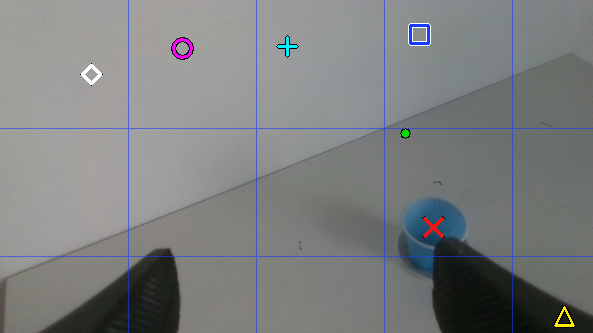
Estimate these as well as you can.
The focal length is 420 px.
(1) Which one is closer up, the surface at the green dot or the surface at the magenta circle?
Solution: the surface at the magenta circle
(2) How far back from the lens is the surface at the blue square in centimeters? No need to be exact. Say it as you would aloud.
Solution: sixty-one centimetres
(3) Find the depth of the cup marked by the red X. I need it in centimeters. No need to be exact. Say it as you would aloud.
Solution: fifty-four centimetres
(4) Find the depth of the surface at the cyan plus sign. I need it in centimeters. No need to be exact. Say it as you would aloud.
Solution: fifty-four centimetres
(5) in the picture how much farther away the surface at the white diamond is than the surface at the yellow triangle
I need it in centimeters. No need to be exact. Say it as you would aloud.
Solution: thirty-nine centimetres
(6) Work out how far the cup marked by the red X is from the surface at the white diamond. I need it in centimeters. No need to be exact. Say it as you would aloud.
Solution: forty-four centimetres
